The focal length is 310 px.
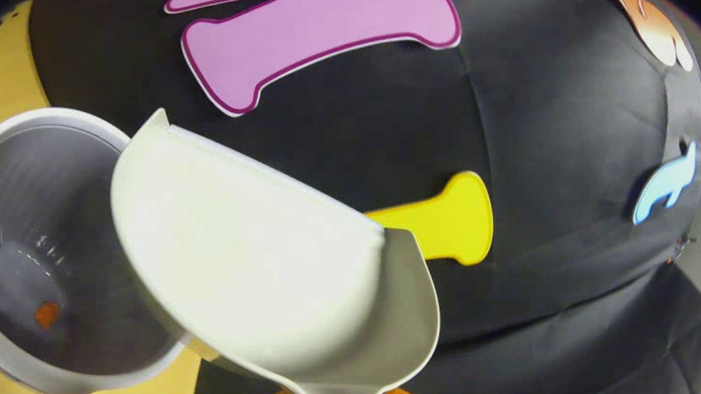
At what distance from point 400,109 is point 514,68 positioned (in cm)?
15.6

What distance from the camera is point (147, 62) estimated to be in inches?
10.80

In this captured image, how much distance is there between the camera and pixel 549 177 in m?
0.368

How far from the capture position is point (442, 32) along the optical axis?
274mm

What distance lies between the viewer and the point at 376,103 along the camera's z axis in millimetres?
320

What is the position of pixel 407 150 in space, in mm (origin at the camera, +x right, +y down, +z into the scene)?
(66, -63, 350)

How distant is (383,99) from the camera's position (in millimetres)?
318

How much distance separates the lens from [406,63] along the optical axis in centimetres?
29.6

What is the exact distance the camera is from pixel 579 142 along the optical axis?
339 mm

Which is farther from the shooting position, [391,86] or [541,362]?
[541,362]

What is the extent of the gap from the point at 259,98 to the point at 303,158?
9.5 centimetres

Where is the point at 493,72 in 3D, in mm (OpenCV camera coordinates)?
(162, -172, 299)

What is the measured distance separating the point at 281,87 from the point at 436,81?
16.6 centimetres

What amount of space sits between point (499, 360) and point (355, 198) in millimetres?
473

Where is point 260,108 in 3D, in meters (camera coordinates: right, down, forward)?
(-0.098, -0.115, 0.317)

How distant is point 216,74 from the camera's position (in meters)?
0.287

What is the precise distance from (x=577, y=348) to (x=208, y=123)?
32.81 inches

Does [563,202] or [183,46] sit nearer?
[183,46]

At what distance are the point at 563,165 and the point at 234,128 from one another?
1.428 ft

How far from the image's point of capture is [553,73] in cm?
29.3
